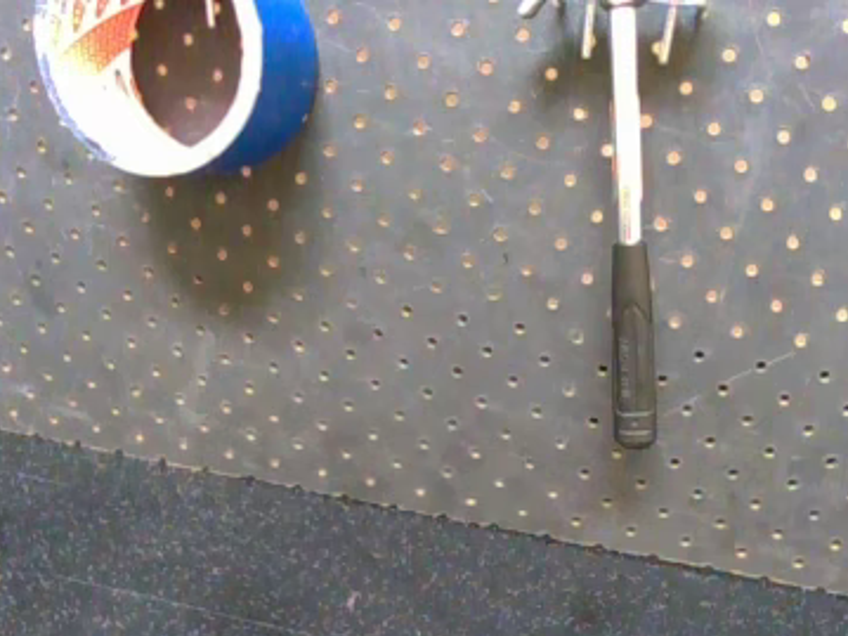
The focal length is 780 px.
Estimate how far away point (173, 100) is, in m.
0.334
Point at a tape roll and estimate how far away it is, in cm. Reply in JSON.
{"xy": [178, 74], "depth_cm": 32.9}
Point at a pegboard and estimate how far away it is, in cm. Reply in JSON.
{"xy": [315, 322], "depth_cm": 36.2}
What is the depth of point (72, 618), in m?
0.314
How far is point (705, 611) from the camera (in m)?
0.341
